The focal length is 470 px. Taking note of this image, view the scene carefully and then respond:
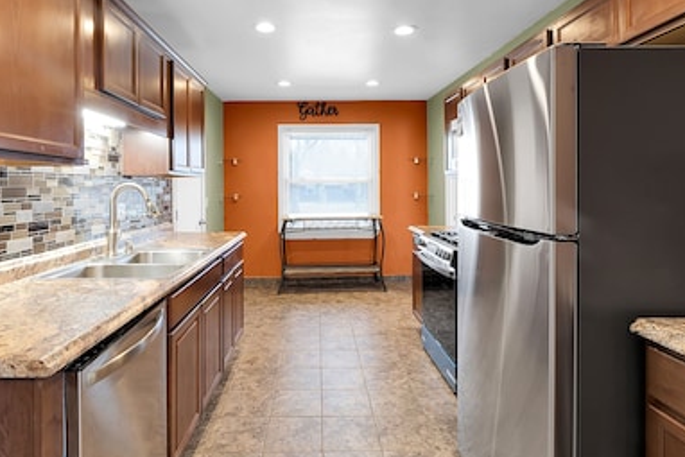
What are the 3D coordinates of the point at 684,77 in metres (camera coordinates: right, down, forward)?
(0.95, -0.42, 1.26)

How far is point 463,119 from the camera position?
79.1 inches

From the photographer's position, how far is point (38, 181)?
2113 millimetres

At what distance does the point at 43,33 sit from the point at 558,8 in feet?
8.67

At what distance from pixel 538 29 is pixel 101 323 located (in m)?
2.95

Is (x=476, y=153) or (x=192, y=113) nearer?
(x=476, y=153)

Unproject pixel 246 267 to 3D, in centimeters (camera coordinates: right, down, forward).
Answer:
(-120, 47, 586)

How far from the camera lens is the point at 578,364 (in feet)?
4.34

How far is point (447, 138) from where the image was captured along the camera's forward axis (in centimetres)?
458

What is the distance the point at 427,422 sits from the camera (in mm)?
2591

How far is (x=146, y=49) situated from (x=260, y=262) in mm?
3669

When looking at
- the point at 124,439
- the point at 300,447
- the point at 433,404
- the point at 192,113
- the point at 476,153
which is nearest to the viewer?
the point at 124,439

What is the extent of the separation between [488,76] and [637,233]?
224 cm

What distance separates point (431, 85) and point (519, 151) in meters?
3.71

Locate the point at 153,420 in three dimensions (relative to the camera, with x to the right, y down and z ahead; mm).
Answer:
(-683, 684, 1733)

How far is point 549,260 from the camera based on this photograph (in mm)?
1314

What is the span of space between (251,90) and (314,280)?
7.87 ft

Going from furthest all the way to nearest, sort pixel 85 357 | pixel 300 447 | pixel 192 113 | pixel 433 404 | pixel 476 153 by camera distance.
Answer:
pixel 192 113
pixel 433 404
pixel 300 447
pixel 476 153
pixel 85 357

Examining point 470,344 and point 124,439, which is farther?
point 470,344

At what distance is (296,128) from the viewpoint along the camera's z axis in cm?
580

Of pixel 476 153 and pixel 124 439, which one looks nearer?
pixel 124 439

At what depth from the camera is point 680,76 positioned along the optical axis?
1264mm

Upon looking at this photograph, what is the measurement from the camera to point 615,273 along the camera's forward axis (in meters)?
1.30
